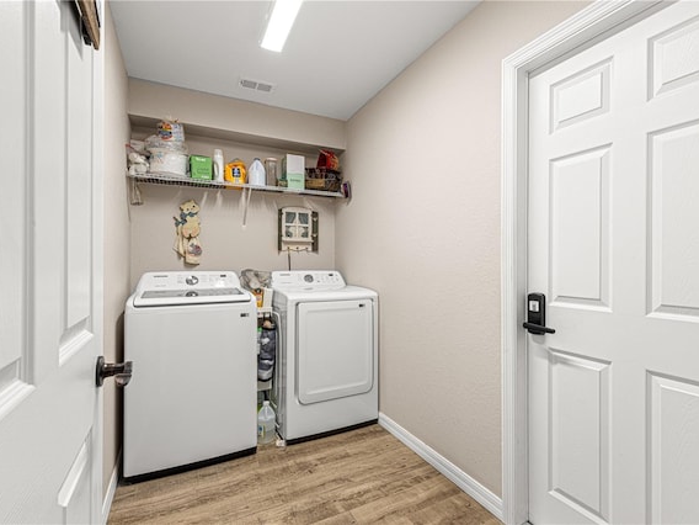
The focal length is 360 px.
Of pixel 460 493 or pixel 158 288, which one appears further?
pixel 158 288

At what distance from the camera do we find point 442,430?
2.07 meters

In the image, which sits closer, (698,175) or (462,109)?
(698,175)

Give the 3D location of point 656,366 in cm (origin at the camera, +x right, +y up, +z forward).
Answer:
(106, -36, 120)

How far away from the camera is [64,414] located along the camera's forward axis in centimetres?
59

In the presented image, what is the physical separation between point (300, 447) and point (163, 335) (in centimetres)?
114

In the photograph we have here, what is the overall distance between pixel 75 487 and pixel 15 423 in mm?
357

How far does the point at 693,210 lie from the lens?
1117mm

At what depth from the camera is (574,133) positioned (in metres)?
1.47

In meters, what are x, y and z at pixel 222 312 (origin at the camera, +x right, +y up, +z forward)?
(-0.78, -0.31, 2.28)

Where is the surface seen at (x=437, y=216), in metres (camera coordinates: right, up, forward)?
(0.52, 0.27, 2.11)

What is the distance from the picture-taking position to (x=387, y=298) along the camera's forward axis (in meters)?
2.65

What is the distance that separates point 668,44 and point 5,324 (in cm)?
181

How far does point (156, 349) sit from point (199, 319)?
27 cm

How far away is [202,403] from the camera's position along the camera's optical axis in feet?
7.28

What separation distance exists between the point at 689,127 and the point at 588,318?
0.74 meters

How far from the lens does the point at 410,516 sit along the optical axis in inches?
68.0

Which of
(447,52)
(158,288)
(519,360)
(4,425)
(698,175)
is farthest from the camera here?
(158,288)

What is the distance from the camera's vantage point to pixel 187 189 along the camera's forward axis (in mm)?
2964

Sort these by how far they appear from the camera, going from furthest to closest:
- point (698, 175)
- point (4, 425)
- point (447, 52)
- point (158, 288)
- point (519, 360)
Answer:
1. point (158, 288)
2. point (447, 52)
3. point (519, 360)
4. point (698, 175)
5. point (4, 425)

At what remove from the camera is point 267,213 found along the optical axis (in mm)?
3238

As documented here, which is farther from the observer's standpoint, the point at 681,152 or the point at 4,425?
the point at 681,152

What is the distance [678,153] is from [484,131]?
81 cm
